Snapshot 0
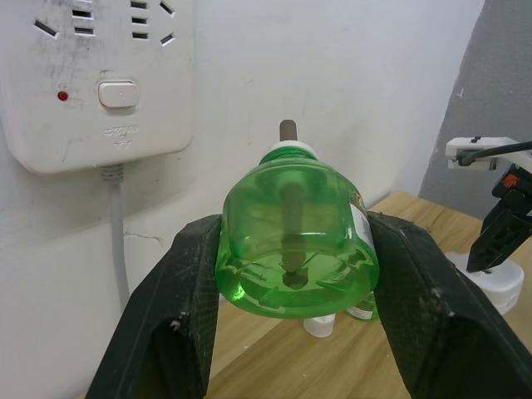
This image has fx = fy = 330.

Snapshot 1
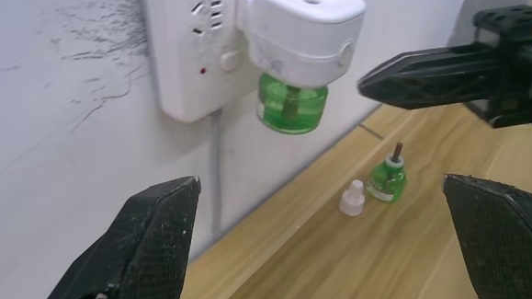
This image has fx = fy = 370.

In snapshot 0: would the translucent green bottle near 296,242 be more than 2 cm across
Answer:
Yes
